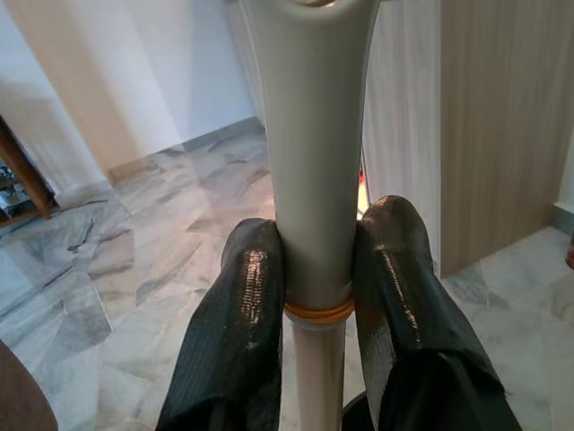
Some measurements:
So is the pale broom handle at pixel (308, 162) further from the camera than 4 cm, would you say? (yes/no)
yes
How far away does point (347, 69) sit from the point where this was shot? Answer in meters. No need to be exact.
approx. 0.07 m
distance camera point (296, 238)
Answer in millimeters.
approx. 86 mm
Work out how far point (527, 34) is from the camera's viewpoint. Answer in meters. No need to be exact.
approx. 0.81 m
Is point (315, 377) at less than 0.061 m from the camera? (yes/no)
no
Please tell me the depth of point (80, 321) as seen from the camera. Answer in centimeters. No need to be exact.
approx. 131 cm
